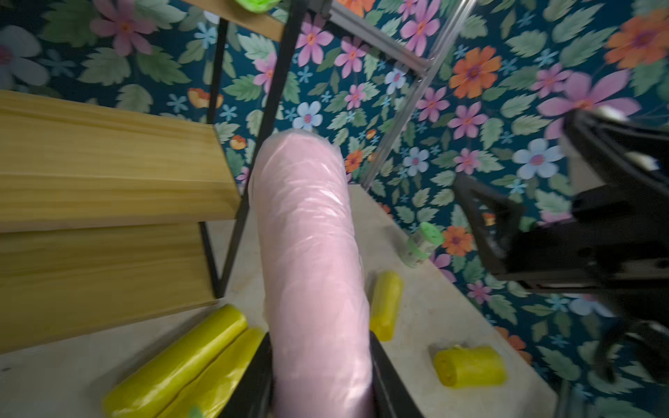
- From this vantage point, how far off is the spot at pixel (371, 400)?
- 69 millimetres.
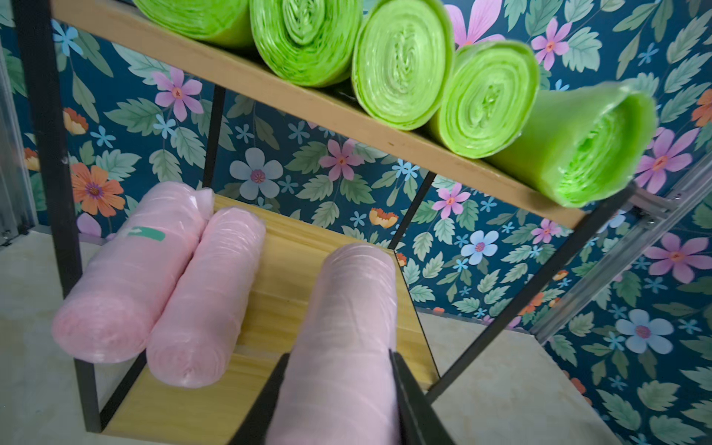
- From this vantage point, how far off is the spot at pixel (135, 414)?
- 263 millimetres.
